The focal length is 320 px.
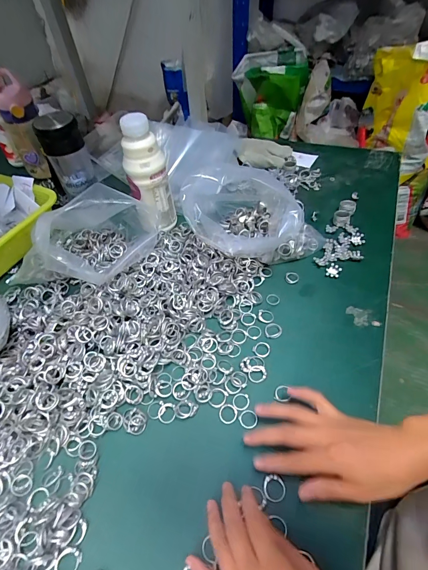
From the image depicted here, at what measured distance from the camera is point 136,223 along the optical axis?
1.816 ft

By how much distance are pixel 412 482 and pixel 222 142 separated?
647mm

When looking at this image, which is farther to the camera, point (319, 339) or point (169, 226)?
point (169, 226)

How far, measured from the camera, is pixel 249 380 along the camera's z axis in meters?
0.396

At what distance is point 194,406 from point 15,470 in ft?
0.660

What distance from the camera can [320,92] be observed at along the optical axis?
1352 mm

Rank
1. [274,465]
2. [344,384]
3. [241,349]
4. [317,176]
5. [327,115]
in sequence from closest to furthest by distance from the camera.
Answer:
1. [274,465]
2. [344,384]
3. [241,349]
4. [317,176]
5. [327,115]

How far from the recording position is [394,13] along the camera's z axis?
50.50 inches

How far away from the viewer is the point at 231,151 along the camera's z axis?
69.5cm

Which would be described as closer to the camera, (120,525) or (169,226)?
(120,525)

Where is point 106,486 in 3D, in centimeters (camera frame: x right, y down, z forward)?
(-11.2, 21.0, 33.4)

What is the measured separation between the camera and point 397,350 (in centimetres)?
120.1

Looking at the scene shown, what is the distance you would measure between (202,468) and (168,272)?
0.853ft

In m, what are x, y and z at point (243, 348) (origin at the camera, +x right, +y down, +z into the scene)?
(0.039, 0.084, 0.426)

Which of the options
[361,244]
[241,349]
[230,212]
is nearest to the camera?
[241,349]

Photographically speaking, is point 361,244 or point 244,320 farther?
point 361,244

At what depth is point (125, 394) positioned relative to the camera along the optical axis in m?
0.388

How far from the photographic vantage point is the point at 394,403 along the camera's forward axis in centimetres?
103.9

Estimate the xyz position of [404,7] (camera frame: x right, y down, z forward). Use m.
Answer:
(0.721, -1.056, 1.217)

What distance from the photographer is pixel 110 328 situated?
16.85 inches

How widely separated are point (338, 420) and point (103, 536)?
0.255 m

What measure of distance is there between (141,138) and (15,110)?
1.062 ft

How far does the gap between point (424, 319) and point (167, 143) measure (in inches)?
47.64
